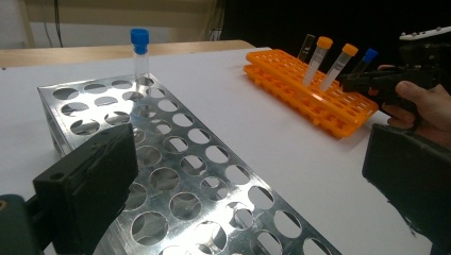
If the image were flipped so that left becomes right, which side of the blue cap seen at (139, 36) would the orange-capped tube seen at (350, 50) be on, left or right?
left

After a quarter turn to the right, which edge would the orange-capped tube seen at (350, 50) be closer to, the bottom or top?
bottom

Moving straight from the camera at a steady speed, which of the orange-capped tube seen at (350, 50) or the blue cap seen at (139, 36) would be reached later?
the orange-capped tube

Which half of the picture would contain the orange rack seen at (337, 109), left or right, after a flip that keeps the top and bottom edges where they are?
left

